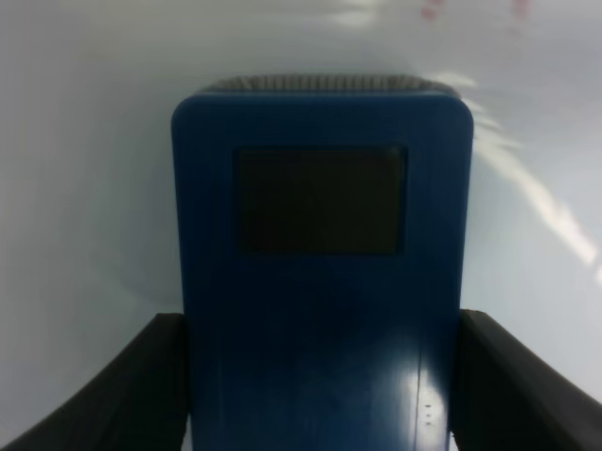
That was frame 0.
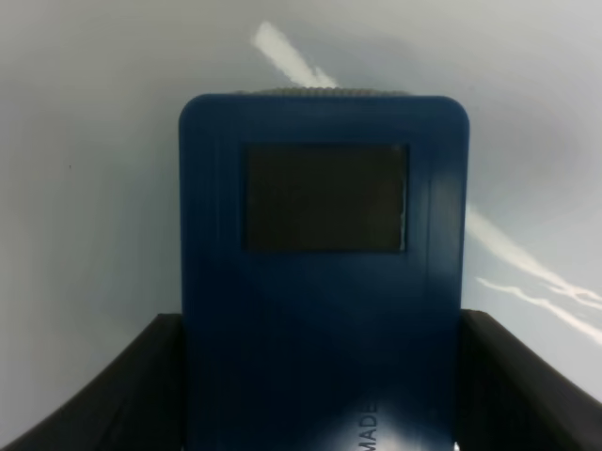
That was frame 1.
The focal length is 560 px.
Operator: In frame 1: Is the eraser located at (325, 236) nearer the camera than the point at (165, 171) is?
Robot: yes
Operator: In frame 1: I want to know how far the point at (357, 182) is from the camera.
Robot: about 10.5 cm
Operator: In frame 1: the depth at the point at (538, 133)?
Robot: about 14.3 cm
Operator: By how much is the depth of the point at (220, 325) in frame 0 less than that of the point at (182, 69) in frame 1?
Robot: 3.0 cm
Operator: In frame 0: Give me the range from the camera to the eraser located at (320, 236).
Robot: about 10.7 cm
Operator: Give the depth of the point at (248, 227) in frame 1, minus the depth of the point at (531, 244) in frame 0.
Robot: -2.5 cm
